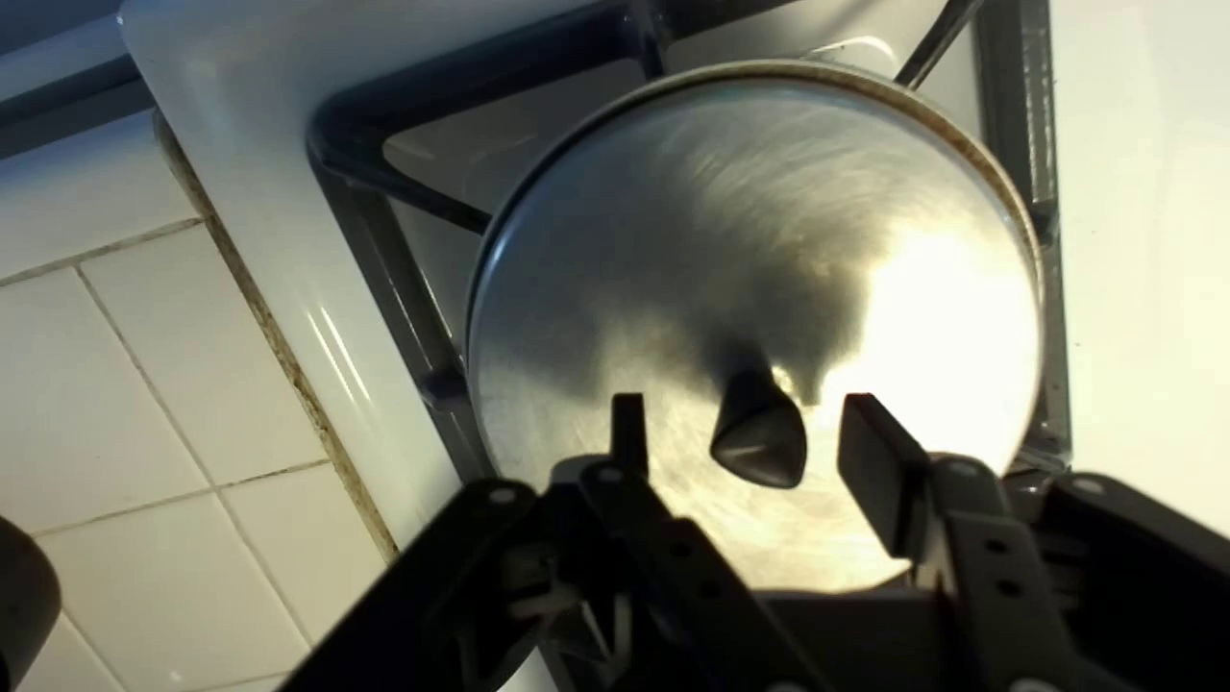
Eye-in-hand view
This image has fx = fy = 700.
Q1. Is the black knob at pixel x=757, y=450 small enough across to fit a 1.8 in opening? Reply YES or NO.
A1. YES

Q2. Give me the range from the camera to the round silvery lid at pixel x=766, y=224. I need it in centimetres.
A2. Roughly 17.1 cm from the viewpoint.

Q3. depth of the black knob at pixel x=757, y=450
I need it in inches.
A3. Around 6.3 in.

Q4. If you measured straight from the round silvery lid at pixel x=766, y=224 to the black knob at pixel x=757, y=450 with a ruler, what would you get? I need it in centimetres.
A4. Roughly 5.4 cm.

